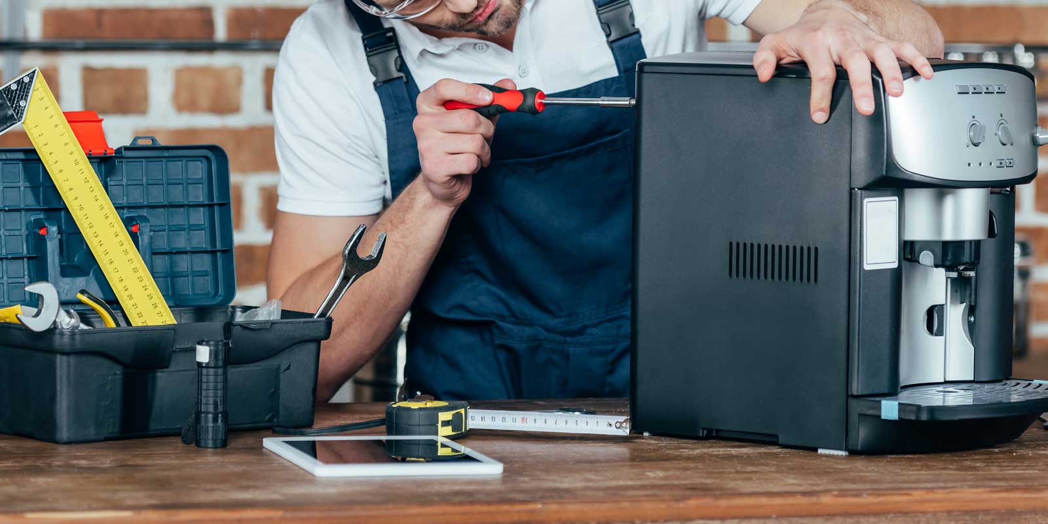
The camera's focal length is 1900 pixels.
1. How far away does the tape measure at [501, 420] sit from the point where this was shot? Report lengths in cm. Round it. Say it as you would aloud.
One hundred sixty-five centimetres
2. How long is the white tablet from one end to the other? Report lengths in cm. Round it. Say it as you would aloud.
Nineteen centimetres
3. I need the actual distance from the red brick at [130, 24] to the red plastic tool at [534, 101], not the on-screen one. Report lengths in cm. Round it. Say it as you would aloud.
Ninety-eight centimetres
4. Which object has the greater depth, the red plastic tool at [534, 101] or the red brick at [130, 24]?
The red brick
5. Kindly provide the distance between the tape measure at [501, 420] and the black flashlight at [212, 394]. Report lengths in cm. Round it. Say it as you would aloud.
Twenty-five centimetres
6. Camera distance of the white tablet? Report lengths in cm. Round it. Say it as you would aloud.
One hundred fifty centimetres
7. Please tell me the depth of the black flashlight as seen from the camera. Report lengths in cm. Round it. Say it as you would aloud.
One hundred fifty-seven centimetres
